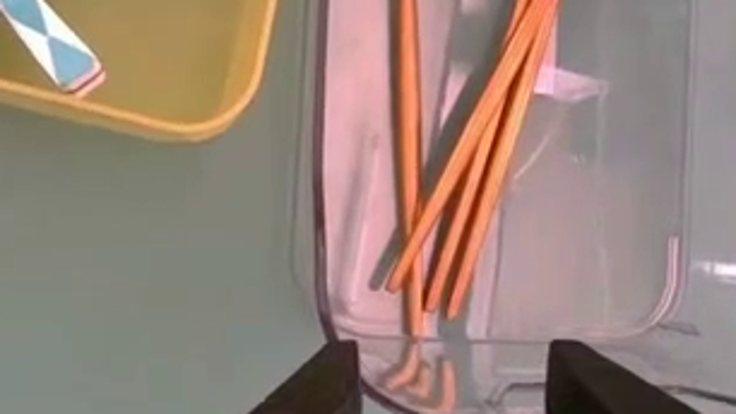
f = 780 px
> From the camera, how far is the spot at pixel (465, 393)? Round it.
It's roughly 27 centimeters from the lens.
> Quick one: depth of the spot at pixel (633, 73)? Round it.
I'd say 30 centimeters.
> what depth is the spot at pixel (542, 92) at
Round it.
Roughly 29 centimeters.
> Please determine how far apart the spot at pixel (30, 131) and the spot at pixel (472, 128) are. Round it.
approx 14 centimeters
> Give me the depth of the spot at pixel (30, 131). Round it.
Maybe 24 centimeters.
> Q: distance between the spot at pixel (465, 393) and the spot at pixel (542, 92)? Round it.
Roughly 11 centimeters in a straight line.
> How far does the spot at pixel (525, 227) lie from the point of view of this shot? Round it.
I'd estimate 28 centimeters.
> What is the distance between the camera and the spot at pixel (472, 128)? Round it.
Approximately 27 centimeters.
